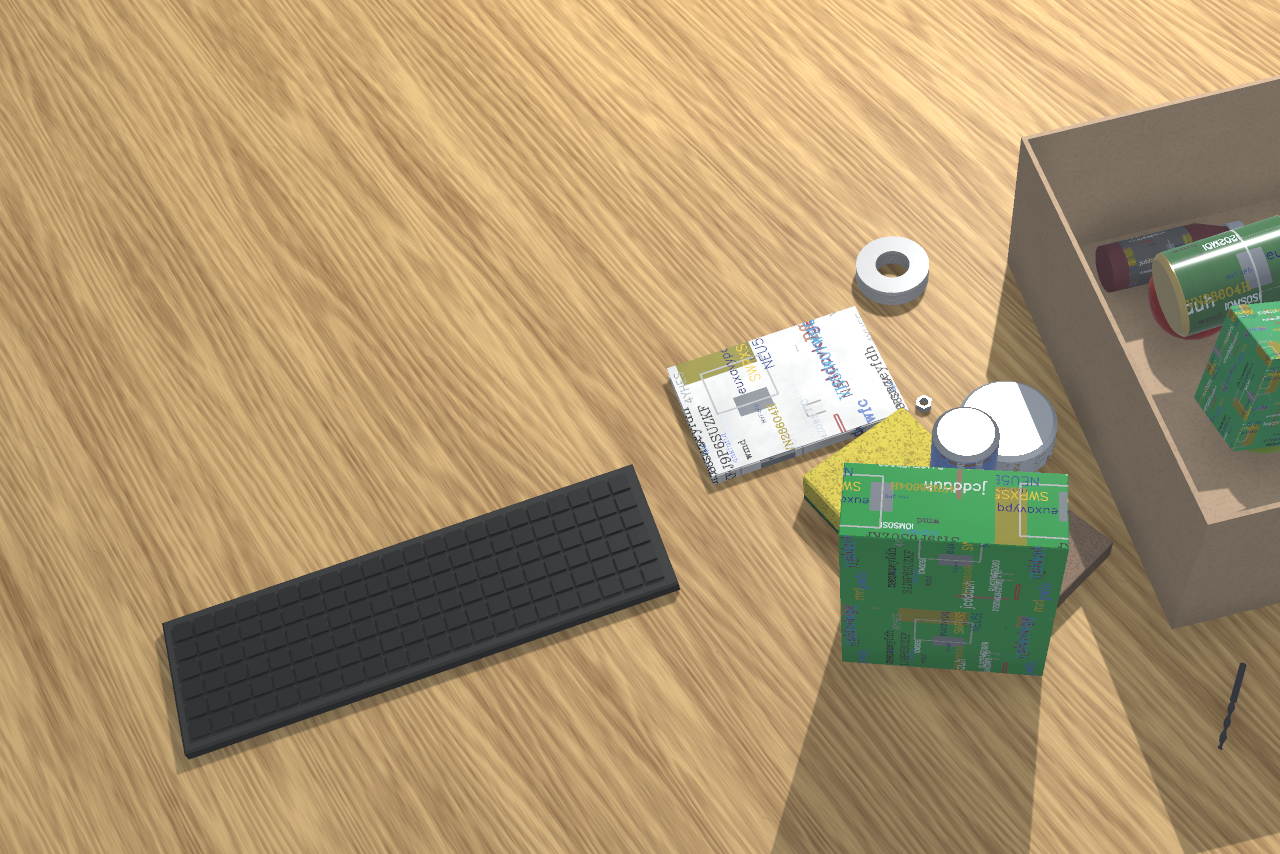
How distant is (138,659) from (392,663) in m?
0.234

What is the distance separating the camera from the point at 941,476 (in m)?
1.181

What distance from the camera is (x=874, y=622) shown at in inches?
50.01

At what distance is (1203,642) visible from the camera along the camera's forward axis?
1311 millimetres

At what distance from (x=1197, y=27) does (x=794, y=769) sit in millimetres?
910

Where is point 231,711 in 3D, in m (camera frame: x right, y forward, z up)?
(-0.342, 1.362, -0.238)

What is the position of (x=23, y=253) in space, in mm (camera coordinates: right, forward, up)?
(-643, 1699, 181)

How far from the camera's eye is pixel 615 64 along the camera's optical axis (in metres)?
1.752

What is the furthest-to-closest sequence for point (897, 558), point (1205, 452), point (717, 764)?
point (1205, 452) > point (717, 764) > point (897, 558)

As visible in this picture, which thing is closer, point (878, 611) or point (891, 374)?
point (878, 611)

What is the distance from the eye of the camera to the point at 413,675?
1363mm

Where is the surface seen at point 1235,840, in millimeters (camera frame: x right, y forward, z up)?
(447, 1221, -310)

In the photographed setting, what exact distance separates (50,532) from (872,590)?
769 millimetres

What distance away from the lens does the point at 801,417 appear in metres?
1.459

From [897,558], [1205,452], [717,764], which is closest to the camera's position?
[897,558]

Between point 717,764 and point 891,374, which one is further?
point 891,374

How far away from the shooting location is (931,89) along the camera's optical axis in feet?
5.505

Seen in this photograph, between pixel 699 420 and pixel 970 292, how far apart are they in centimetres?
29.0

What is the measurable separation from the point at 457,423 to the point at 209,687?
0.327 meters

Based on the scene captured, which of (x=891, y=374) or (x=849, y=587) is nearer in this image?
(x=849, y=587)

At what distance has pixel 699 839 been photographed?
126.9 cm

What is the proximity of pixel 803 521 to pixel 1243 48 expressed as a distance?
0.709m

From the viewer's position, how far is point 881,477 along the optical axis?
46.70 inches
